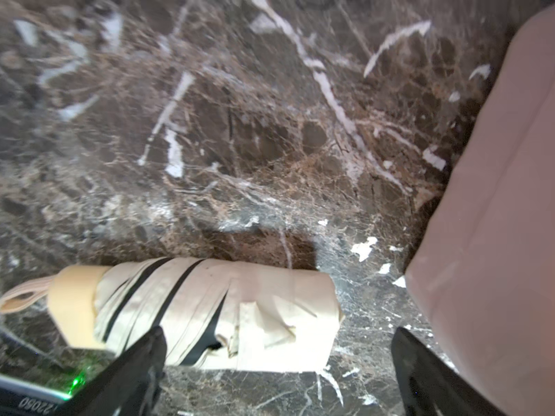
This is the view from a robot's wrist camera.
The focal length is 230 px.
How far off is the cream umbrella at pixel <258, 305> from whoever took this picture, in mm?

about 118 mm

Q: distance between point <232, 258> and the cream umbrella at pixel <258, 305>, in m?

about 0.046 m

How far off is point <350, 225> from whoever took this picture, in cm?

about 15.7 cm

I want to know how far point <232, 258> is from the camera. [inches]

about 6.2 in

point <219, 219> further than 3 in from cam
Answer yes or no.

yes

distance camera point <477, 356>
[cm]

about 10.1 cm

